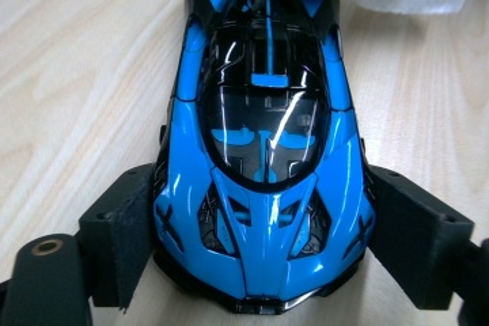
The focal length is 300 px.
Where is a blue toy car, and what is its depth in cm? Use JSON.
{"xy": [262, 208], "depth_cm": 7.4}
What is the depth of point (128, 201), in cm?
6.7
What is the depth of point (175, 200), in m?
0.076
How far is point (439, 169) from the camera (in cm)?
11.7
